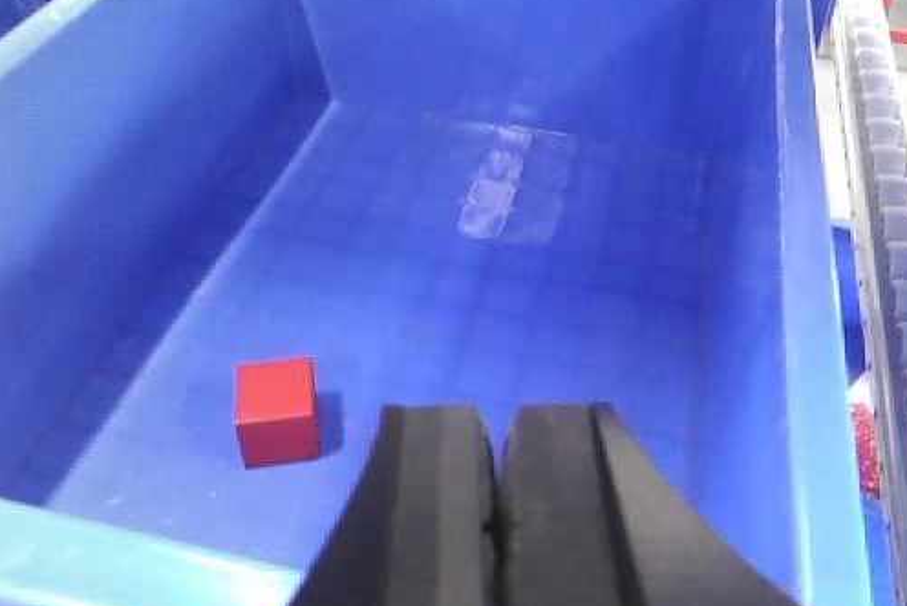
> For my lab report, what is the width of the red cube near <275, 411>, in inches? Number only.
1.4
> Which is nearest the camera out of the red cube near <275, 411> and the bin near <794, 178>?
bin
> The bin near <794, 178> and the red cube near <275, 411>: distance, in inches? Number only.
9.7
